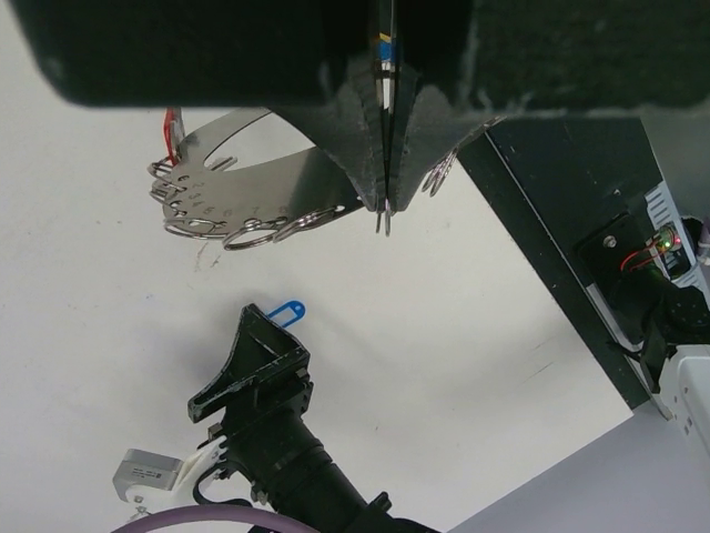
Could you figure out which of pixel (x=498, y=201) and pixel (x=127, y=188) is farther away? pixel (x=498, y=201)
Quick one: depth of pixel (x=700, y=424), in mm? approx. 381mm
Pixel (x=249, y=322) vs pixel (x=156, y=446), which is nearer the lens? pixel (x=249, y=322)
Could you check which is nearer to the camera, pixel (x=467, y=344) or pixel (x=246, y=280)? pixel (x=246, y=280)
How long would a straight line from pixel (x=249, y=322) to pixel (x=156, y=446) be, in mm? approx. 243mm
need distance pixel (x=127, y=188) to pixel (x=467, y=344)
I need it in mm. approx. 390mm
